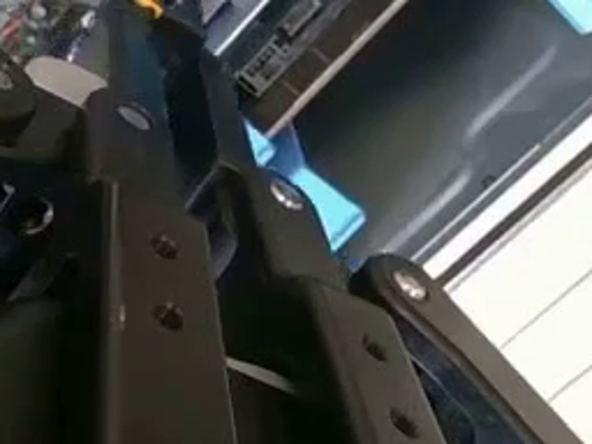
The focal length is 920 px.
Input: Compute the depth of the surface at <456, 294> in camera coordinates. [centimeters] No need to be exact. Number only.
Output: 43
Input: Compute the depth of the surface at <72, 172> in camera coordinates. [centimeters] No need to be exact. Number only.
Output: 11
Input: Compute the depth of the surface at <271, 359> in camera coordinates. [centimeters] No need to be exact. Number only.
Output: 10
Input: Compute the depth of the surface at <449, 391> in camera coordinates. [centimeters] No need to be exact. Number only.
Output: 11
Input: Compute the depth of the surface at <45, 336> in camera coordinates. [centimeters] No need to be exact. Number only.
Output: 9
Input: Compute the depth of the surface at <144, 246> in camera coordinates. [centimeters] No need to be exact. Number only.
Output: 9
